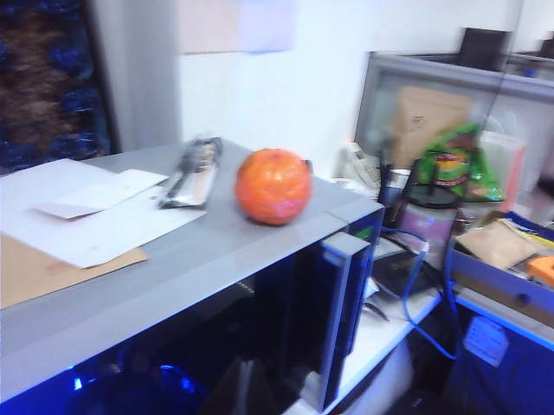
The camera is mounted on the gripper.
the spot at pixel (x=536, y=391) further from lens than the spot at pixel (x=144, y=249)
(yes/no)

yes

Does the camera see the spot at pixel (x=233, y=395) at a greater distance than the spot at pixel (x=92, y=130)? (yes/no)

no

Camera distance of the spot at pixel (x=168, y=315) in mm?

about 267 millimetres

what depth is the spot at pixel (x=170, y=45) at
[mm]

about 680 millimetres

